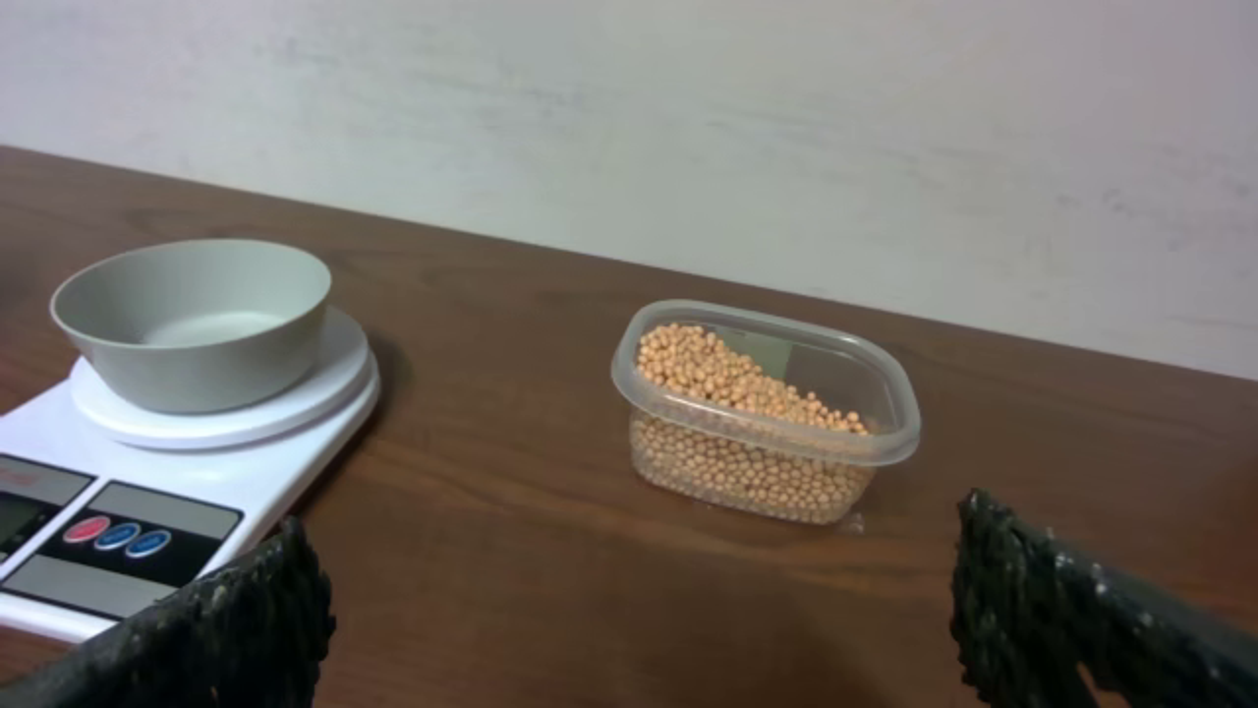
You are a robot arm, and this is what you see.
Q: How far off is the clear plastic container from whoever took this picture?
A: I'd say 11.8 inches.
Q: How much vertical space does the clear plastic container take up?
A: It's 3.0 inches tall.
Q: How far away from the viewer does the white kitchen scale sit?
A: 10.8 inches.
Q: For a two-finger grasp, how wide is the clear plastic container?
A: Around 5.9 inches across.
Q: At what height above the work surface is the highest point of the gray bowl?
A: Its top is 3.3 inches up.
